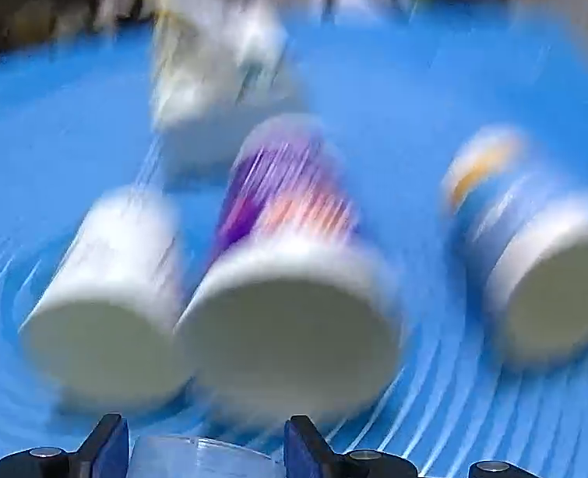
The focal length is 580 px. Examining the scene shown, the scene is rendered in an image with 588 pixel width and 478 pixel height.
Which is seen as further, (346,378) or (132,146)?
(132,146)

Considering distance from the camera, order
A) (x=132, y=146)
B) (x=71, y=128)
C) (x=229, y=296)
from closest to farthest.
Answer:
(x=229, y=296)
(x=132, y=146)
(x=71, y=128)

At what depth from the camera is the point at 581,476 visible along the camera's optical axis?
0.191m

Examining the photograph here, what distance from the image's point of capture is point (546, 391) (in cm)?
22.1

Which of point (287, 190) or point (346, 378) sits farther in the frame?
point (287, 190)

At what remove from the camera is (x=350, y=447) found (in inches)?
8.39

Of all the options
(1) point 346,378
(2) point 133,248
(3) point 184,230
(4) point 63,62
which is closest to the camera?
(1) point 346,378

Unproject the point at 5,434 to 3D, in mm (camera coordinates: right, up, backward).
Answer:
(-128, -87, -227)

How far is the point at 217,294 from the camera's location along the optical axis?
0.178 m

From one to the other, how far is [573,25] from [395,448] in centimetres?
148.6

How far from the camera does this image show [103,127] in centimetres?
41.5

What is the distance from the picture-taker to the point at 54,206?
0.350m

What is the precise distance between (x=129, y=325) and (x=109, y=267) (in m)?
0.026

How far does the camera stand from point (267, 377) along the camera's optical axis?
0.651ft

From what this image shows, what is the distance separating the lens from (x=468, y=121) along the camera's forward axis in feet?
1.218

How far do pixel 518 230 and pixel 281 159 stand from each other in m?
0.105

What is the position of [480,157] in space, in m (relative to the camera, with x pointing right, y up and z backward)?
(0.086, 0.038, -0.257)

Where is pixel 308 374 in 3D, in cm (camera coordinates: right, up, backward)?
(0.5, -4.6, -19.8)

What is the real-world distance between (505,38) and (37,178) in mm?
399

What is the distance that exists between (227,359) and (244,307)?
24 millimetres

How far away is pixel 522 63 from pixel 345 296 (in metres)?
0.342

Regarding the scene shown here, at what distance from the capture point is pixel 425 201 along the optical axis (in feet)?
1.034
